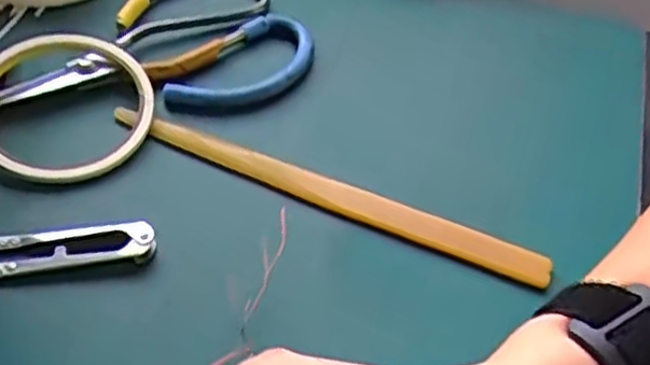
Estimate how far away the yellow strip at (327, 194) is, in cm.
38.8
